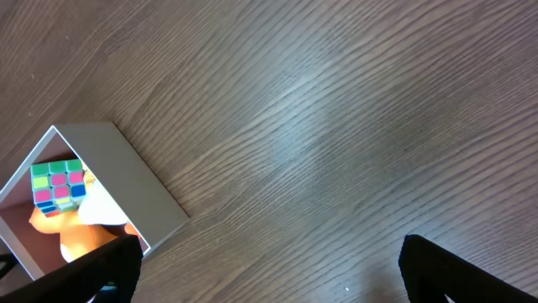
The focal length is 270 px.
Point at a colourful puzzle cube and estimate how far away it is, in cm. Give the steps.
Location: (59, 188)
Endpoints: (55, 161), (62, 212)
Apparent size = √((62 - 55)² + (212 - 161)²) = 51 px
Physical size ≈ 7.1 cm
Depth = focal length × physical size / apparent size = 270 × 7.1 / 51 = 37.6 cm
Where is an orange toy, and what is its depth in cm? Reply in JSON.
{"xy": [82, 238], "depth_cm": 37.4}
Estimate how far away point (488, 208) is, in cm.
30.4
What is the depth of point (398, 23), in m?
0.300
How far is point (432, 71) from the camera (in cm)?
29.8
